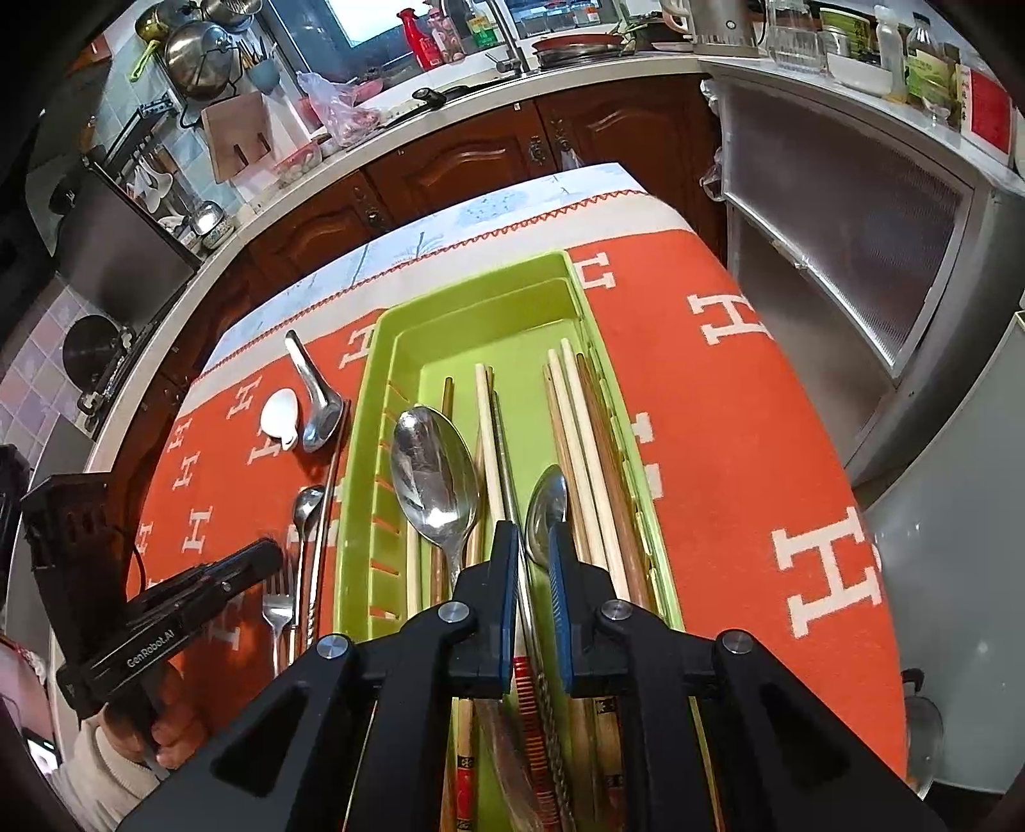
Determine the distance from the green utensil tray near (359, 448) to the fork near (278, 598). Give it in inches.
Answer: Close to 4.6 in.
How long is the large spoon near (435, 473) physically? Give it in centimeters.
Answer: That's around 6.7 cm.
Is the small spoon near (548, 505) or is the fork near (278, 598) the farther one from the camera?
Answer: It would be the fork.
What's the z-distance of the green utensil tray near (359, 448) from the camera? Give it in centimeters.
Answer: It's roughly 16.8 cm from the lens.
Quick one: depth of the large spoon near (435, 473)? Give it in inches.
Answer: It's 6.4 in away.
